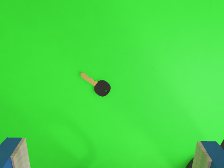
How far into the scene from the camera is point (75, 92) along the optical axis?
309mm

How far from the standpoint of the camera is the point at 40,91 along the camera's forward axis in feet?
0.979

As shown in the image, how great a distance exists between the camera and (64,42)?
0.963ft

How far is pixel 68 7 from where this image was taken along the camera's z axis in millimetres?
287

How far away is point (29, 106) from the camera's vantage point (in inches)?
11.76

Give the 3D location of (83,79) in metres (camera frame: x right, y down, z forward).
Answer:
(-0.040, -0.006, 0.308)

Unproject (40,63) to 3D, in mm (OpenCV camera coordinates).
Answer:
(-97, -28, 292)

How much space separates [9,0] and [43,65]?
0.089 m

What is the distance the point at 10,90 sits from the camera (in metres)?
0.290

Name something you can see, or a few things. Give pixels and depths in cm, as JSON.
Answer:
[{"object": "key", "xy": [98, 85], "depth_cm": 31.0}]

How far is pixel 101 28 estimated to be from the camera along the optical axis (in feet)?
0.986

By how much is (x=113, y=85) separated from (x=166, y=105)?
9.3 centimetres

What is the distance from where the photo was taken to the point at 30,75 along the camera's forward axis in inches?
11.48
